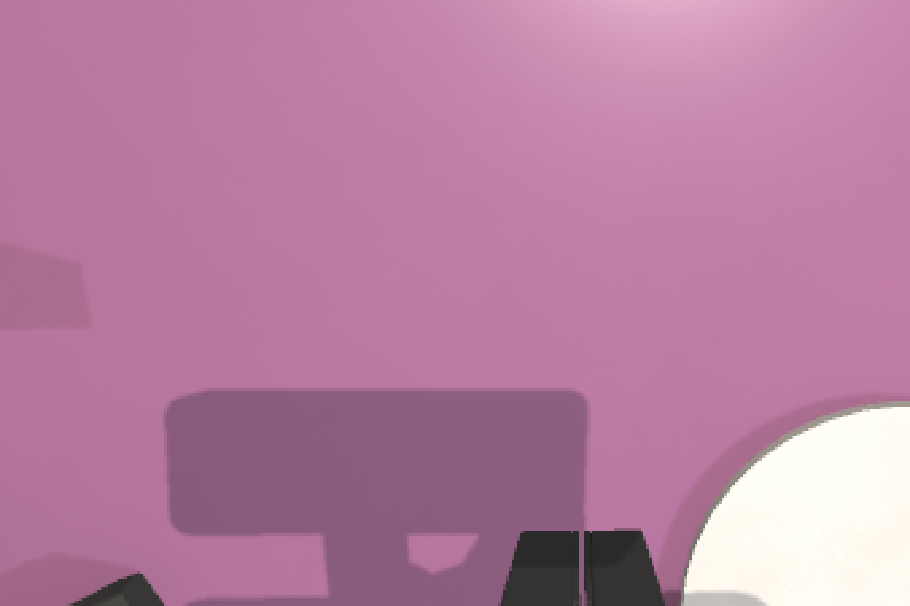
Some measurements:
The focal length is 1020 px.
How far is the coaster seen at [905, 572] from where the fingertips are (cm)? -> 10.7cm
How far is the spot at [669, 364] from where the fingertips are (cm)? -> 7.2cm
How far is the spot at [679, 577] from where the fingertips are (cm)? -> 8.0cm
